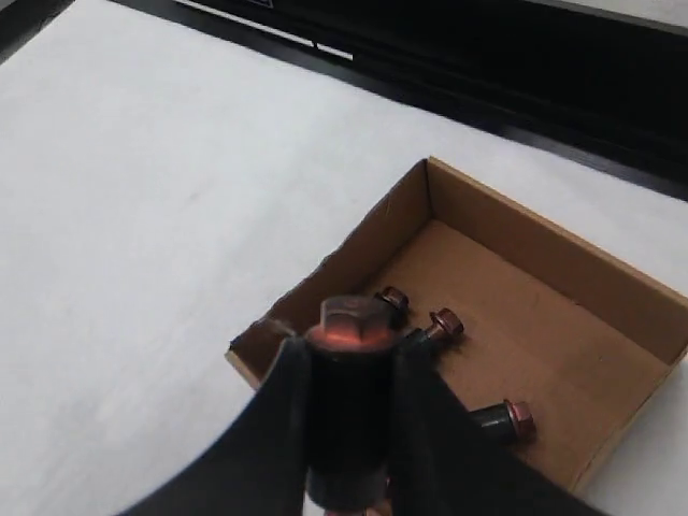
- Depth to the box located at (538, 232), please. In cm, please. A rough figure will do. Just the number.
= 27
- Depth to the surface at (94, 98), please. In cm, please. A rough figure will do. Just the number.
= 48
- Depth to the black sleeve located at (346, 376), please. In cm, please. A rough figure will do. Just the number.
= 10
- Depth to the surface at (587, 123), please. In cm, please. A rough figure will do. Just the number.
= 38
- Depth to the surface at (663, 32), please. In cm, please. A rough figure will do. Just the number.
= 31
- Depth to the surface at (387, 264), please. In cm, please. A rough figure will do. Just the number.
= 31
